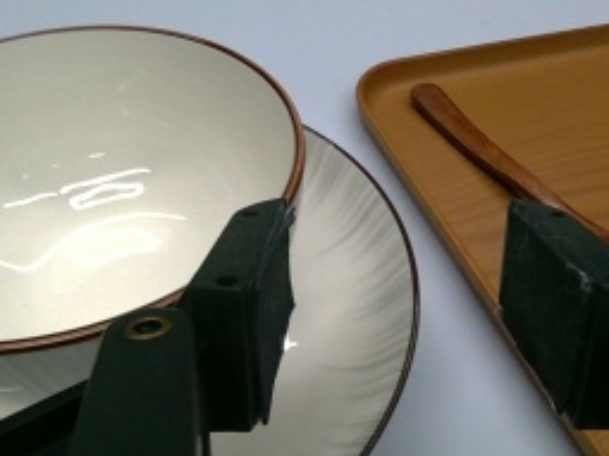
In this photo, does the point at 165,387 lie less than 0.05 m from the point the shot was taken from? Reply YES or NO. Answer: NO
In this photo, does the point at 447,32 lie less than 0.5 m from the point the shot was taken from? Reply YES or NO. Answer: YES
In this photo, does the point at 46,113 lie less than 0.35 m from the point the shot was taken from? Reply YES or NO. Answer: YES
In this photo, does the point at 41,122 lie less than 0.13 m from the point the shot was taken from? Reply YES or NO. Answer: NO
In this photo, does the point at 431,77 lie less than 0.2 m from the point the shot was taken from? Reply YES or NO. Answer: NO
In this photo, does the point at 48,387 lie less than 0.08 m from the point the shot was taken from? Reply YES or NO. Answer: NO
